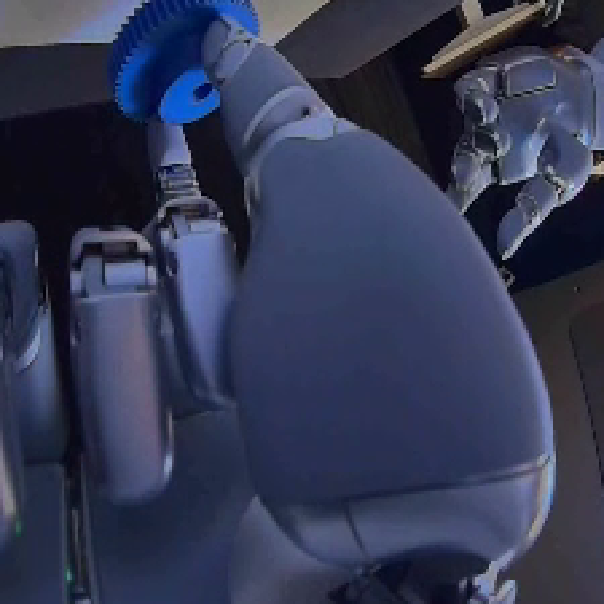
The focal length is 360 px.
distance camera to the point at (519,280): 280.2 centimeters.
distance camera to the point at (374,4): 34.6 centimeters.
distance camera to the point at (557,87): 21.9 centimeters.
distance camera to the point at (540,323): 251.6 centimeters.
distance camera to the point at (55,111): 21.1 centimeters.
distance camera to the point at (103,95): 23.0 centimeters.
